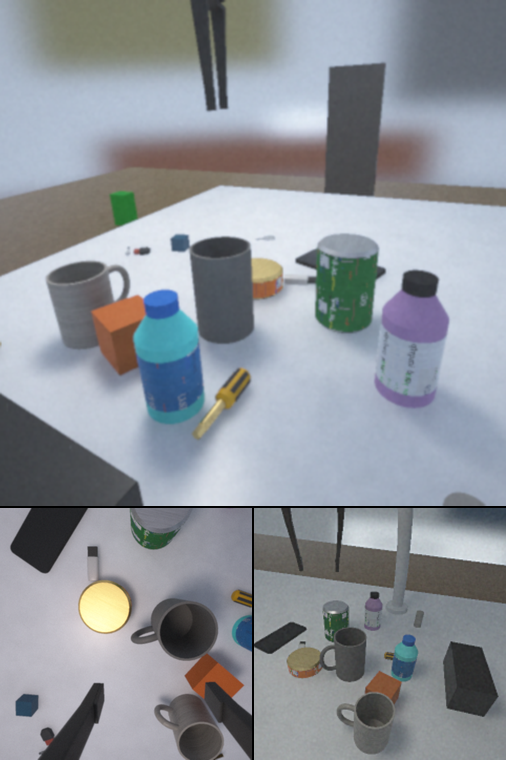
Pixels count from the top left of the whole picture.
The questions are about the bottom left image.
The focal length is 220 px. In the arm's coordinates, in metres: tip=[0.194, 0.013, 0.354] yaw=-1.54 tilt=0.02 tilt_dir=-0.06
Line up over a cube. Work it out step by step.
Cube: at (211, 674)
Going straight down, the gripper lands at: (140, 622)
Offset right in the image ≈ 0.108 m
Offset up in the image ≈ -0.073 m
Image right, in the arm's axes = (cos(yaw), sin(yaw)) = (cos(-1.54), sin(-1.54)) = (0.031, -1.000)
Image up, in the arm's axes = (-sin(yaw), cos(yaw)) = (1.000, 0.031)
Move = offset right · image right + offset up · image up = 0.108 · (0.031, -1.000) + (-0.073) · (1.000, 0.031) = (-0.070, -0.110) m
Target = tip + move = (0.194, 0.013) + (-0.070, -0.110) = (0.124, -0.097) m
Length of the move = √((-0.070)² + (-0.110)²) = 0.130 m
Lined up before moving (within 0.02 m)? 0.130 ≥ 0.02, so no
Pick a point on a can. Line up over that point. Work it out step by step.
Can: at (105, 607)
Going straight down, the gripper lands at: (140, 622)
Offset right in the image ≈ -0.057 m
Offset up in the image ≈ 0.031 m
Image right, in the arm's axes = (cos(yaw), sin(yaw)) = (cos(-1.54), sin(-1.54)) = (0.031, -1.000)
Image up, in the arm's axes = (-sin(yaw), cos(yaw)) = (1.000, 0.031)
Move = offset right · image right + offset up · image up = -0.057 · (0.031, -1.000) + 0.031 · (1.000, 0.031) = (0.029, 0.058) m
Target = tip + move = (0.194, 0.013) + (0.029, 0.058) = (0.223, 0.071) m
Length of the move = √(0.029² + 0.058²) = 0.065 m
Lined up before moving (within 0.02 m)? 0.065 ≥ 0.02, so no
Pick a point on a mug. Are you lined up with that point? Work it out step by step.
Mug: at (180, 629)
Going straight down, the gripper lands at: (140, 622)
Offset right in the image ≈ 0.069 m
Offset up in the image ≈ -0.012 m
Image right, in the arm's axes = (cos(yaw), sin(yaw)) = (cos(-1.54), sin(-1.54)) = (0.031, -1.000)
Image up, in the arm's axes = (-sin(yaw), cos(yaw)) = (1.000, 0.031)
Move = offset right · image right + offset up · image up = 0.069 · (0.031, -1.000) + (-0.012) · (1.000, 0.031) = (-0.010, -0.069) m
Target = tip + move = (0.194, 0.013) + (-0.010, -0.069) = (0.184, -0.056) m
Length of the move = √((-0.010)² + (-0.069)²) = 0.070 m
Lined up (within 0.02 m)? 0.070 ≥ 0.02, so no
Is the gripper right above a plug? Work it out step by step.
Plug: at (93, 563)
Going straight down, the gripper lands at: (140, 622)
Offset right in the image ≈ -0.076 m
Offset up in the image ≈ 0.098 m
Image right, in the arm's axes = (cos(yaw), sin(yaw)) = (cos(-1.54), sin(-1.54)) = (0.031, -1.000)
Image up, in the arm's axes = (-sin(yaw), cos(yaw)) = (1.000, 0.031)
Move = offset right · image right + offset up · image up = -0.076 · (0.031, -1.000) + 0.098 · (1.000, 0.031) = (0.096, 0.079) m
Target = tip + move = (0.194, 0.013) + (0.096, 0.079) = (0.290, 0.092) m
Length of the move = √(0.096² + 0.079²) = 0.124 m
Lined up (within 0.02 m)? 0.124 ≥ 0.02, so no
